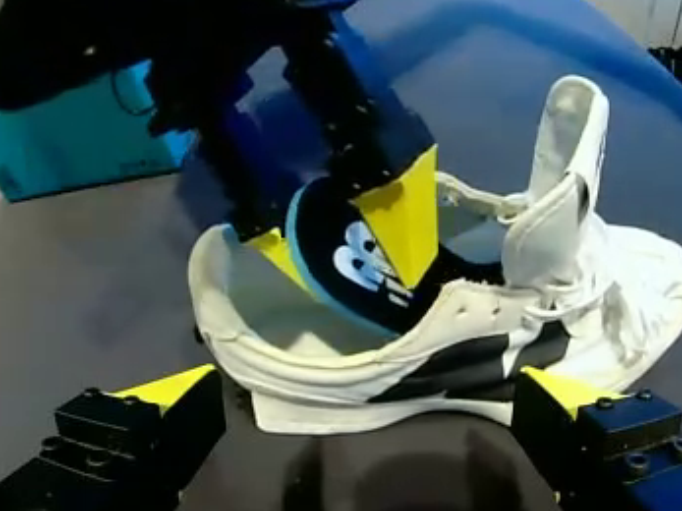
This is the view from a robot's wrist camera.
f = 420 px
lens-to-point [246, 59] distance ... 12 centimeters.
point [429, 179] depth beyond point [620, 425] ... 7 centimeters.
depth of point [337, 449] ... 22 centimeters.
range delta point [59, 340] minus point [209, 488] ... 8 centimeters.
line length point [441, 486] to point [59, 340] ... 31 centimeters.
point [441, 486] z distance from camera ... 20 centimeters.
